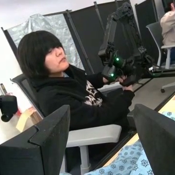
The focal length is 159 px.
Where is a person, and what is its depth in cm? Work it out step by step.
Position in the image: (61, 87)
Edges: (17, 53), (118, 120)
Size in the image = sqrt((118 - 17)^2 + (120 - 53)^2) = 121 px
True size: about 49.4 cm
Distance from the camera = focal length * true size / size in the image = 159 * 49.4 / 121 = 64.9 cm
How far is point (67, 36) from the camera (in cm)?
256.5
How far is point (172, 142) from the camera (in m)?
0.06
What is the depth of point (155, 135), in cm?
7.6
